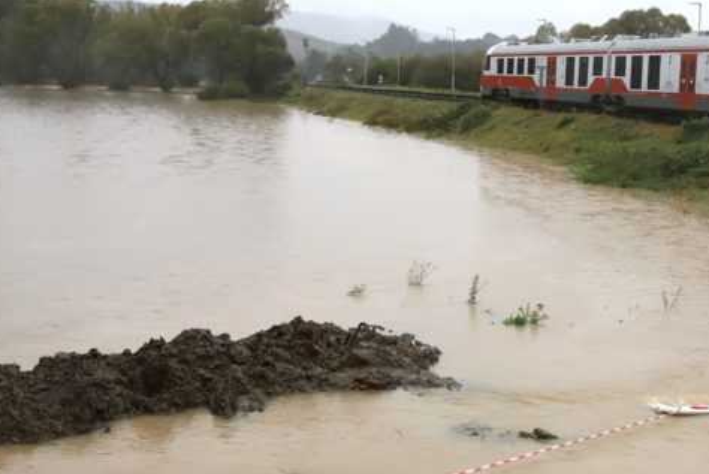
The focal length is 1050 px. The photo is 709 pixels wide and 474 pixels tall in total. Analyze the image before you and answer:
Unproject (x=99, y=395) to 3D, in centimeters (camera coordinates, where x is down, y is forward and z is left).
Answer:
(142, 980, 227)

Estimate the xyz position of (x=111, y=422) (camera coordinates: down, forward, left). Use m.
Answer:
(1.64, 9.67, 2.14)

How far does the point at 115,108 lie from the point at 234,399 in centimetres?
6327

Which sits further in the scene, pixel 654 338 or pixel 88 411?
pixel 654 338

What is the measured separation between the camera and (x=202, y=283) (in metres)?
16.0

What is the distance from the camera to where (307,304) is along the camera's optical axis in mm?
14752

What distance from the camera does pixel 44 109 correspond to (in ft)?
216

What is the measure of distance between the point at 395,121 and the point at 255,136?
9830 millimetres

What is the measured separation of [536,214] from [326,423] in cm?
1559

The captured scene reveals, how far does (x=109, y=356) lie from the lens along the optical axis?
10.6 meters

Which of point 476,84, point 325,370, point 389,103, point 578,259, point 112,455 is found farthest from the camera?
point 476,84

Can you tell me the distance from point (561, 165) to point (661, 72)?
4482 mm

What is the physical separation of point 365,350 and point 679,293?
249 inches

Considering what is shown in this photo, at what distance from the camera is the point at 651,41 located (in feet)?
112

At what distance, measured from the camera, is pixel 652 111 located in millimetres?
35131

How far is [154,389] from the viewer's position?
10177 millimetres

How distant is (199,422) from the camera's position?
9.70m

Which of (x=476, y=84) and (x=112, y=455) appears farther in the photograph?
(x=476, y=84)

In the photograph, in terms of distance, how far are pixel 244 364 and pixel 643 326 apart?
5651mm

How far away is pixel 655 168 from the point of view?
28973 millimetres

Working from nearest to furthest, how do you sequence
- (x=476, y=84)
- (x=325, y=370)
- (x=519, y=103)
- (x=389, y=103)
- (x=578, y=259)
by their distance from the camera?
(x=325, y=370) < (x=578, y=259) < (x=519, y=103) < (x=389, y=103) < (x=476, y=84)

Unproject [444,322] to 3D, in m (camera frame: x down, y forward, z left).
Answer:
(1.11, 13.74, -1.18)

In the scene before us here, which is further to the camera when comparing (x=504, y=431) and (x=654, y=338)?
(x=654, y=338)
